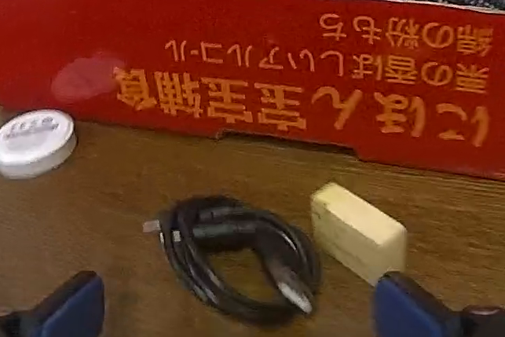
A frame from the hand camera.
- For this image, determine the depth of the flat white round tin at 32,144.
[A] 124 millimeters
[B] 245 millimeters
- B
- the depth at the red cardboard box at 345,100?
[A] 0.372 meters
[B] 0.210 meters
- B
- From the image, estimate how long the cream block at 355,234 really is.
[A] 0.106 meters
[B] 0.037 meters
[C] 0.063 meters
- B
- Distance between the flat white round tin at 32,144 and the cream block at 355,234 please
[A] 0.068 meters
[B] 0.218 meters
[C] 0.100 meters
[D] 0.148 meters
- D
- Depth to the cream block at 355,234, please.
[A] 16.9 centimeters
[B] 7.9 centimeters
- A
